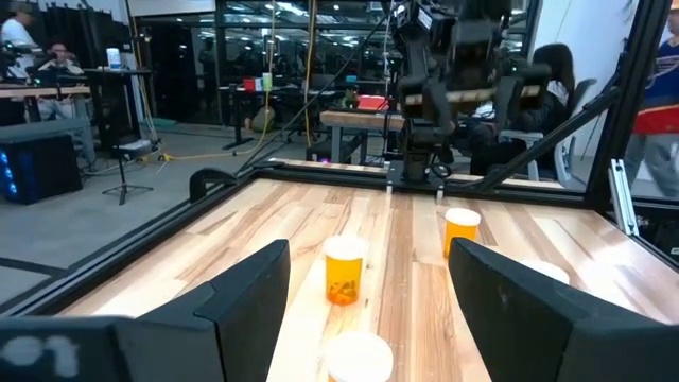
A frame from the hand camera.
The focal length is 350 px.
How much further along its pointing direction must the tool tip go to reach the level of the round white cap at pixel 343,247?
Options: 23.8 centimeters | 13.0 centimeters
23.8 centimeters

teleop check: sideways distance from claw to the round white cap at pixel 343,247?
Left by 1.0 centimeters.

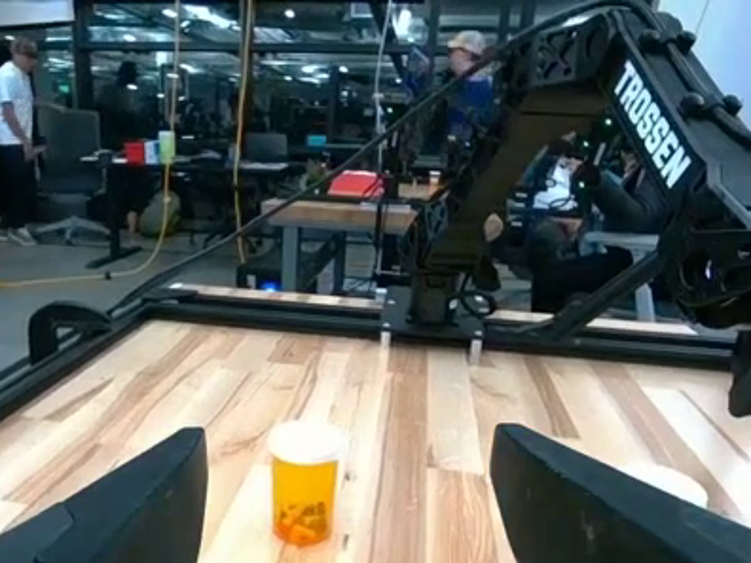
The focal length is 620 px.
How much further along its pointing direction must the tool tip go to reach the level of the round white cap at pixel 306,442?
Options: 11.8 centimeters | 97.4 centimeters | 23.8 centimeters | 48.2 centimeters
23.8 centimeters

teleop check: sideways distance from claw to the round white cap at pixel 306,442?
Left by 0.8 centimeters.

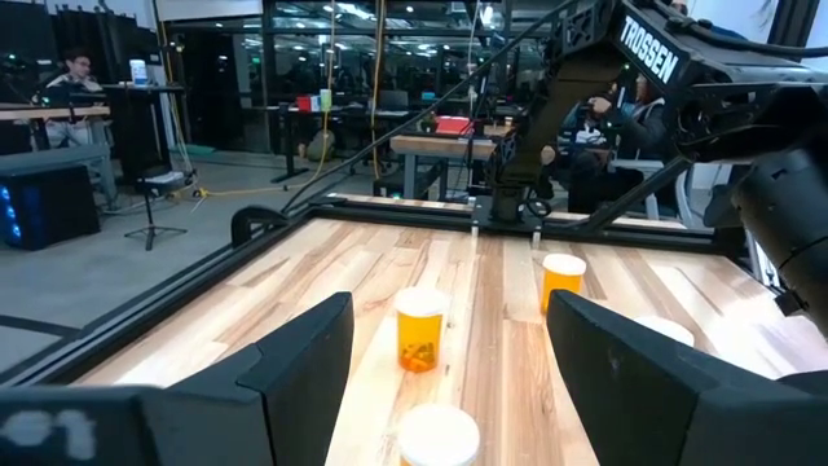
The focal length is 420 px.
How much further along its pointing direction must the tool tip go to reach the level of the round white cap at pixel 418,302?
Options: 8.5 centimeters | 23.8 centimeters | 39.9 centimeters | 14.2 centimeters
23.8 centimeters

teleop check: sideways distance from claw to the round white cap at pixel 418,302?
Left by 1.0 centimeters.

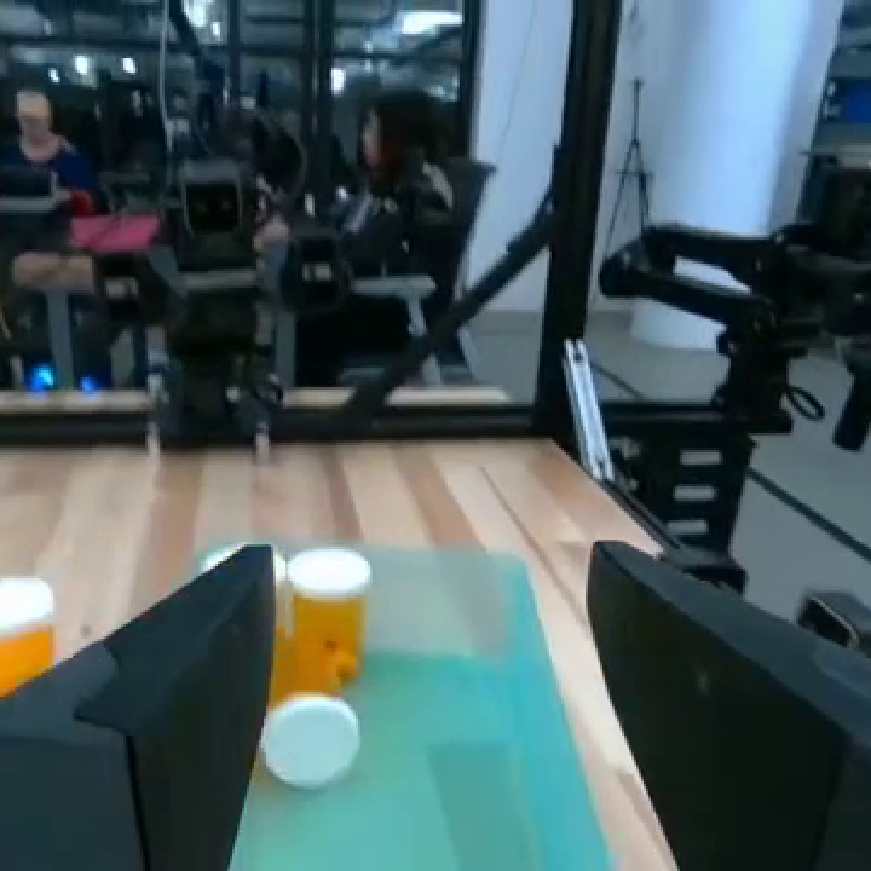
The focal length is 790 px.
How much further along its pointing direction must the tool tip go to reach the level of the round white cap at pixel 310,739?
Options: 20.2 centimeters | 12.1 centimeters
20.2 centimeters

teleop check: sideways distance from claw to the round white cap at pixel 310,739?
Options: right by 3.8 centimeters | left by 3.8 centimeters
left by 3.8 centimeters

